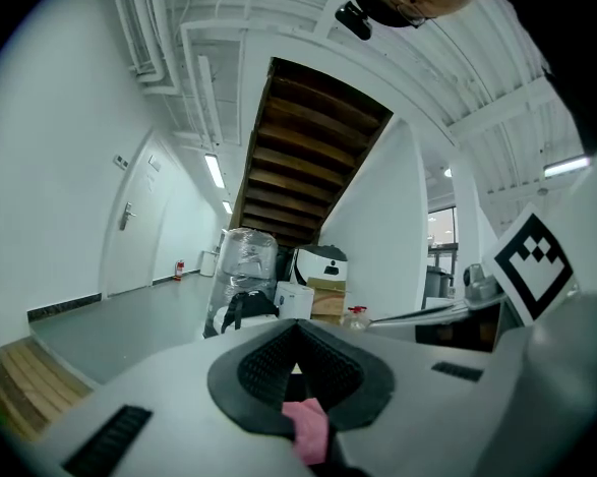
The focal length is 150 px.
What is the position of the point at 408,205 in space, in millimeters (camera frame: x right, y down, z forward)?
(914, -279, 1119)

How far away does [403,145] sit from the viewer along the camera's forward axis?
4.043 ft

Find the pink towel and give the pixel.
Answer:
(307, 430)

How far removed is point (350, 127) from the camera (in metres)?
1.440

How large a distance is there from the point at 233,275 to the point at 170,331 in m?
0.882

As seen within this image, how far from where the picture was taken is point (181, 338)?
3.361ft

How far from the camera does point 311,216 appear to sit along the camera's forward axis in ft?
7.830

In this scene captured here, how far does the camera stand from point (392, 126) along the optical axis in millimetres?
1395

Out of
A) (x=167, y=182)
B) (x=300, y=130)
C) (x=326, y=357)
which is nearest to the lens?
(x=326, y=357)

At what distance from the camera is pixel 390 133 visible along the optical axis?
142.4 centimetres

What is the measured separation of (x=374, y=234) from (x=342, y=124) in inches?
47.73

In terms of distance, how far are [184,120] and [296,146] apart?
65.91 inches

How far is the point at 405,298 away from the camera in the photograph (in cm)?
95.9

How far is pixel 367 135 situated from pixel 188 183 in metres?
3.210

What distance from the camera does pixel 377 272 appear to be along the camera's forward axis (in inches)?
51.09

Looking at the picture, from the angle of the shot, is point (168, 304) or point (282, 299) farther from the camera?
point (168, 304)

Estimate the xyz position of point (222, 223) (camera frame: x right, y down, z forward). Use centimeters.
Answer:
(-207.2, -42.9, 391.8)

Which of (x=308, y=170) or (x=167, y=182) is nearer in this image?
(x=308, y=170)
